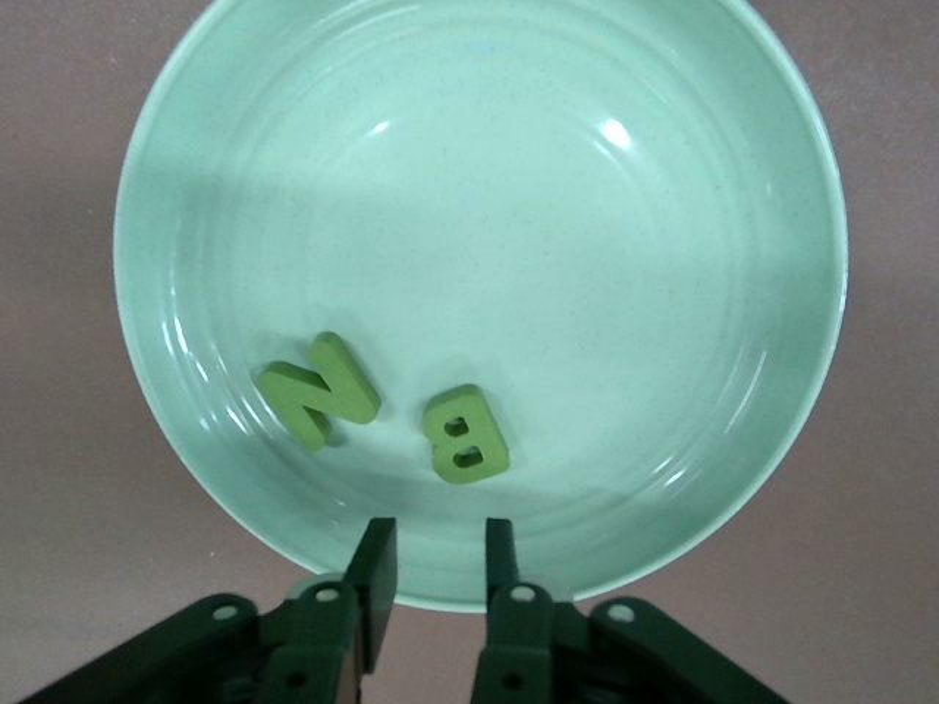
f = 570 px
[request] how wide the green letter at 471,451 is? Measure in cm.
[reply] Roughly 2.2 centimeters
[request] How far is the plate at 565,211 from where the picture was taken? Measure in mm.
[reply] Roughly 167 millimeters
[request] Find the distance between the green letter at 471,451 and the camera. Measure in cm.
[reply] Roughly 19.1 centimeters
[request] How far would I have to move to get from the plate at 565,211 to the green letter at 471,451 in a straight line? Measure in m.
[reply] Roughly 0.083 meters
